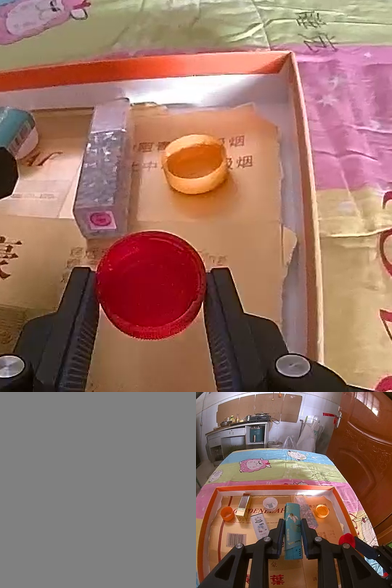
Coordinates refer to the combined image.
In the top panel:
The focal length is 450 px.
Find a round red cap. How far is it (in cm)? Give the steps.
Pixel: (152, 285)
Opposite edges: (151, 231), (151, 340)
Size in pixels = 340 − 231 = 109 px
Physical size ≈ 3.1 cm
Depth = focal length × physical size / size in pixels = 450 × 3.1 / 109 = 12.8 cm
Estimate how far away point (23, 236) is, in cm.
20.2
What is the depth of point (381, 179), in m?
0.195
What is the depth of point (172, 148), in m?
0.215
